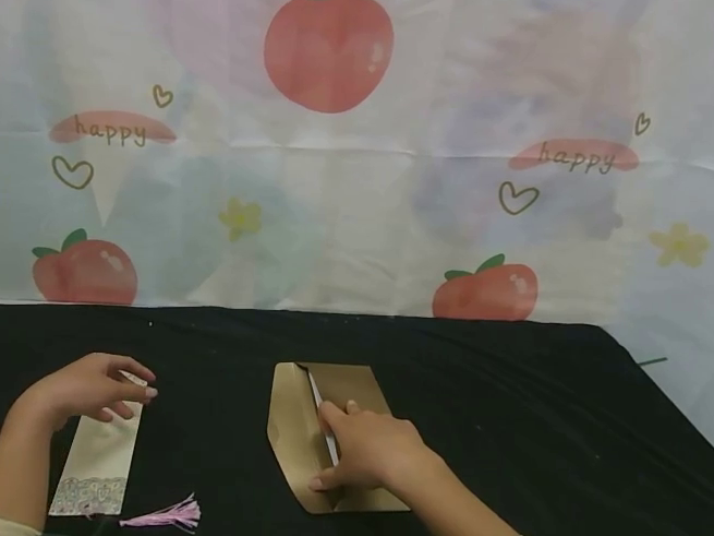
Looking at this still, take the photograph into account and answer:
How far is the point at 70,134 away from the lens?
62.7 centimetres

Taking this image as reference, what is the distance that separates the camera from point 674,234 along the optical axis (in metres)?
0.81

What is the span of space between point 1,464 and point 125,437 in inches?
7.16

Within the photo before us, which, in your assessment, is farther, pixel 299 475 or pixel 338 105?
pixel 338 105

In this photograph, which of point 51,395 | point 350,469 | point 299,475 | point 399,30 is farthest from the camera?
point 399,30

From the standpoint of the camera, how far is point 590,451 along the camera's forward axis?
2.164ft

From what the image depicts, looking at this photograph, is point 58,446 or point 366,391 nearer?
point 58,446

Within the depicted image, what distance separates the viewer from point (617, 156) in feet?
2.44

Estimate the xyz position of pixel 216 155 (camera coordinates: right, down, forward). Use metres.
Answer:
(-0.185, -0.165, 0.669)

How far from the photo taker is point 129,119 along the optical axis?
0.63 m

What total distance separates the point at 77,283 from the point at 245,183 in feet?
1.04

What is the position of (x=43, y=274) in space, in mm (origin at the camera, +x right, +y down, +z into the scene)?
(-467, 12, 721)

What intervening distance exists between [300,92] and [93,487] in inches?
21.25

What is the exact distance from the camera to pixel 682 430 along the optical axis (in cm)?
72.2

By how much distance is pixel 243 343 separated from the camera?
71.1cm

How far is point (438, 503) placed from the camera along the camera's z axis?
44.2cm

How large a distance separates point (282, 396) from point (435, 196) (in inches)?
14.10

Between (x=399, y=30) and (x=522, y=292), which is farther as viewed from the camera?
(x=522, y=292)

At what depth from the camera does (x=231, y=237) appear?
28.46 inches

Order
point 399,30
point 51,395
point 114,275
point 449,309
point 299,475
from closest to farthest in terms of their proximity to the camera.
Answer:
point 51,395 < point 299,475 < point 399,30 < point 114,275 < point 449,309

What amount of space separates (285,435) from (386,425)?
0.460 ft

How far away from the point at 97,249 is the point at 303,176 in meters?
0.33

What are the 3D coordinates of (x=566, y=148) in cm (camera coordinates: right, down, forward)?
(26.4, -17.1, 72.9)
